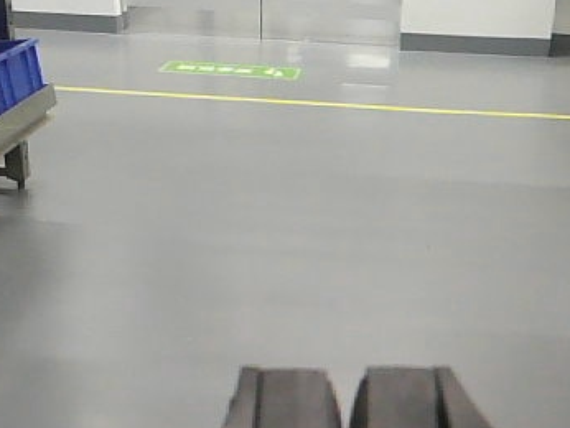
Q: distance camera the surface at (x=411, y=402)
A: 0.10 metres.
Q: distance camera the surface at (x=186, y=303)
A: 2.07 metres.
Q: distance camera the surface at (x=79, y=412)
A: 1.67 metres.
Q: distance camera the surface at (x=58, y=244)
A: 2.40 metres.
Q: distance camera the surface at (x=429, y=302)
A: 2.09 metres.
